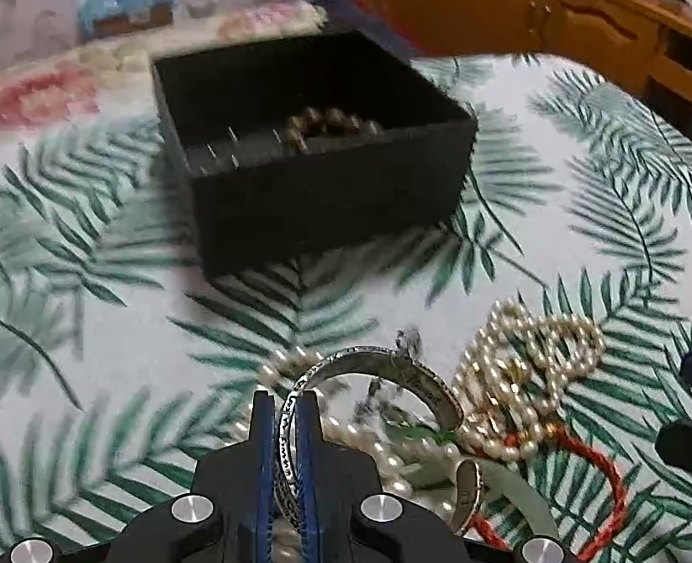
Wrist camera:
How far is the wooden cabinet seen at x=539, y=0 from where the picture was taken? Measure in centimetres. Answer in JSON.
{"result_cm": 128.9}
